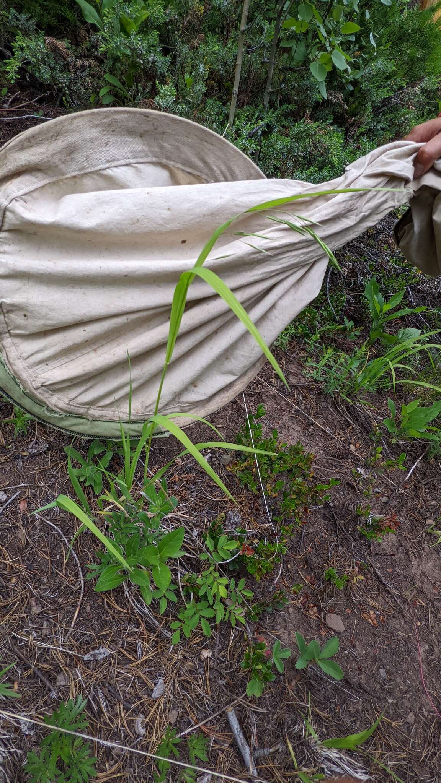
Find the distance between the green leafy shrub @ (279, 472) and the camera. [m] approx. 0.675 m
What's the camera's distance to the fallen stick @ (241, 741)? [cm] approx. 50.1 cm
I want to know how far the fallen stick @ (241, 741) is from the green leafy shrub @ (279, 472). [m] approx. 0.303 m
